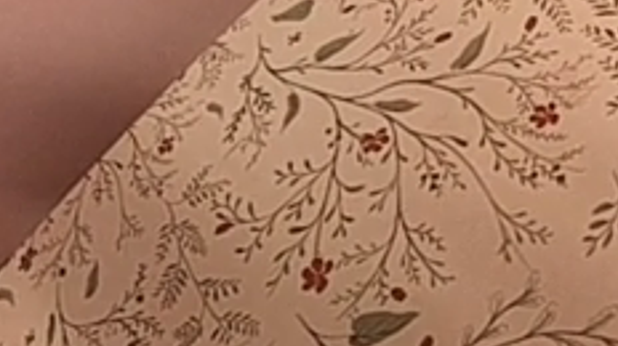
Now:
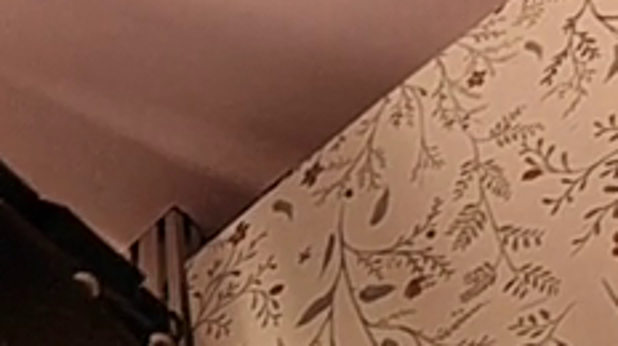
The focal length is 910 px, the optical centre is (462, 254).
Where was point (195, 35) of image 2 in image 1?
out of view
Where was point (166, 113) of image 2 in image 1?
out of view
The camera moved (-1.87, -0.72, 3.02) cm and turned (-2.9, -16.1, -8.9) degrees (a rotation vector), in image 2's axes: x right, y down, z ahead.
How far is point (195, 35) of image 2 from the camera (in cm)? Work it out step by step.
Match in image 1: out of view, so can't triangulate
Estimated depth ≈ 59.0 cm
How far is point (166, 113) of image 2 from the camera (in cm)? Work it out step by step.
Match in image 1: out of view, so can't triangulate
Estimated depth ≈ 62.0 cm
